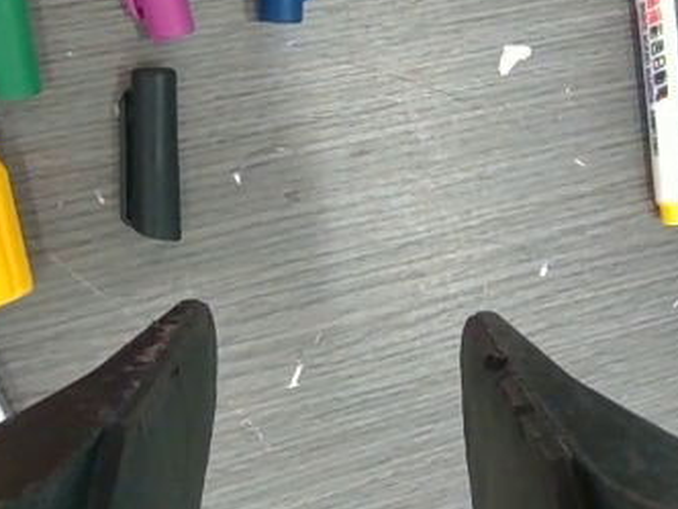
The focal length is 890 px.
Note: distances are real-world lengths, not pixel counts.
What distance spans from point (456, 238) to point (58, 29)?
4.64 inches

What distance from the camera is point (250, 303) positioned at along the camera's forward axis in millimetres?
236

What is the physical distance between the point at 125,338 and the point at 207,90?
67mm

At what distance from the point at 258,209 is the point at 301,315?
0.03 metres

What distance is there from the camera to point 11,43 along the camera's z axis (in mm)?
196

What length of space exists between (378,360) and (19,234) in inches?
4.02

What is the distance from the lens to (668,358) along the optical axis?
0.28m

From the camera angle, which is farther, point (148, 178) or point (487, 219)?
point (487, 219)

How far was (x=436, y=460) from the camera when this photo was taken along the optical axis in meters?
0.26

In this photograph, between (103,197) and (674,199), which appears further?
(674,199)

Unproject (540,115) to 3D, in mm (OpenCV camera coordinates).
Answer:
(57, -39, 247)

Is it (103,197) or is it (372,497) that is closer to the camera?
(103,197)

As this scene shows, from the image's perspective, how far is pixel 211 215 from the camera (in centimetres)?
22.7

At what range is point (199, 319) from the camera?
13.3 centimetres

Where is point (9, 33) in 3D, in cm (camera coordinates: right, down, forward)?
(-7.4, -4.9, 19.6)

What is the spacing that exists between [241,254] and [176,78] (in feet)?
0.16

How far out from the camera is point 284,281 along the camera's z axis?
0.24 metres

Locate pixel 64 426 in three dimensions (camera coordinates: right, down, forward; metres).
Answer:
(-0.028, 0.018, 0.092)

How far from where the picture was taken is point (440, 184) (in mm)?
243

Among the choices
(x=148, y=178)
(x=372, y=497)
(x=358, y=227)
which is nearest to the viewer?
(x=148, y=178)

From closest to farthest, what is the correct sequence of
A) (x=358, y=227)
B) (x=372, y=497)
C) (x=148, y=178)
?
(x=148, y=178), (x=358, y=227), (x=372, y=497)

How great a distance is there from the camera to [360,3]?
0.23 m
